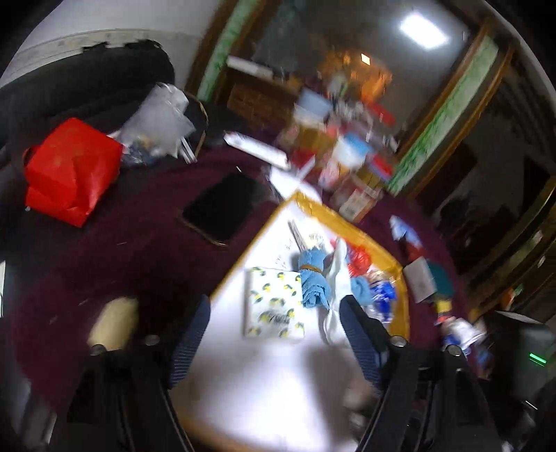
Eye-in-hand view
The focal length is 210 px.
In this image, the depth of point (235, 414) is roughly 5.1 in.
Of point (208, 331) and point (363, 154), the lower depth value goes to point (208, 331).
The straight-line distance between point (363, 154) and point (235, 414) is 21.4 in.
Comparing how far point (227, 393) and point (392, 219) are from the camera, the farther is point (392, 219).
In terms of distance to the camera, between point (91, 240) and point (449, 206) the larger belongs to point (449, 206).
